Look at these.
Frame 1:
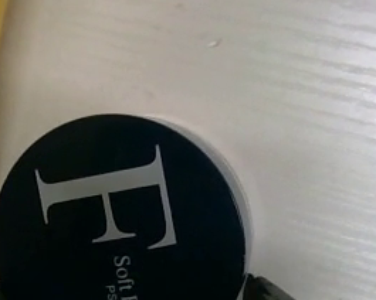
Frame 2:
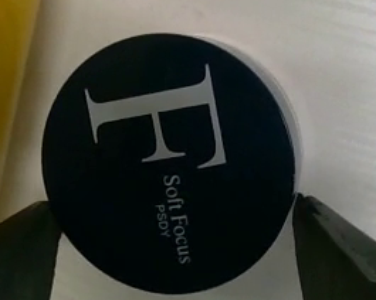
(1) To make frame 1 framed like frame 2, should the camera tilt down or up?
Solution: down
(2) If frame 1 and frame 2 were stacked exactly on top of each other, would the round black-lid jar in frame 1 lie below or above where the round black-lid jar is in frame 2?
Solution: below
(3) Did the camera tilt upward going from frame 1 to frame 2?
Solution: no
